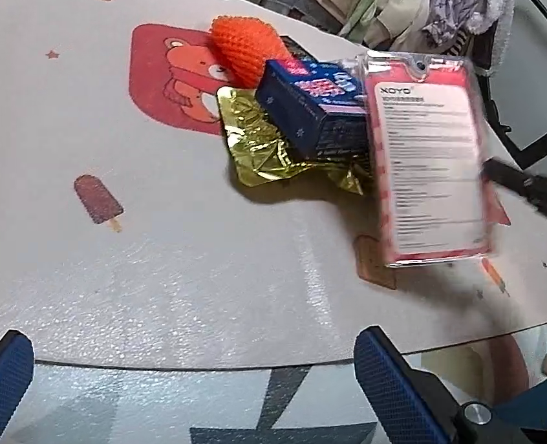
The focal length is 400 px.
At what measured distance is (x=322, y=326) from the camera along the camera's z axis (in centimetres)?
23.9

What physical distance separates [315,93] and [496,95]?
4.973 feet

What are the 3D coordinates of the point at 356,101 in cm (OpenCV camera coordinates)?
(6.7, -9.1, 29.5)

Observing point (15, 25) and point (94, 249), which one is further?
point (15, 25)

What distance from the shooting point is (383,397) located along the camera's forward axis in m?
0.101

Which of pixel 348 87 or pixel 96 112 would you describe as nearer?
pixel 96 112

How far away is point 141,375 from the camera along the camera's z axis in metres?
0.172

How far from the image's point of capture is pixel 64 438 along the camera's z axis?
0.455ft

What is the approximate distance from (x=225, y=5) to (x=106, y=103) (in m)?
0.317

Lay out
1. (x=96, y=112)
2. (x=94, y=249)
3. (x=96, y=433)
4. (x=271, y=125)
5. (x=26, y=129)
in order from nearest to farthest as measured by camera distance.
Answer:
(x=96, y=433), (x=94, y=249), (x=26, y=129), (x=96, y=112), (x=271, y=125)

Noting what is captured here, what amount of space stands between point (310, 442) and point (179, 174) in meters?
0.186

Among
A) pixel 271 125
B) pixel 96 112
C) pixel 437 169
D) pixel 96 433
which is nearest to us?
pixel 96 433

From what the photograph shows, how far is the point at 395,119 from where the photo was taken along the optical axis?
28.0cm

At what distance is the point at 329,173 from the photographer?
315 mm

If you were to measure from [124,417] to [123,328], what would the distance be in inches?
1.76

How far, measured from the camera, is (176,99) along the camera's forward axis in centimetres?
30.6

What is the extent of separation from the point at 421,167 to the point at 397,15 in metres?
0.715

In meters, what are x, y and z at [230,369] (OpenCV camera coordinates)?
(-0.020, 0.076, 0.196)

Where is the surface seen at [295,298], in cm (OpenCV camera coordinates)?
(1.4, 4.7, 24.1)

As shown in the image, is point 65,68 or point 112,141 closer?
point 112,141

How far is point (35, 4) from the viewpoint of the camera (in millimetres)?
307

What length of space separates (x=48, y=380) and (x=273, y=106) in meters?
0.243

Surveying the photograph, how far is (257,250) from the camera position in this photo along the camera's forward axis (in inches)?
9.86
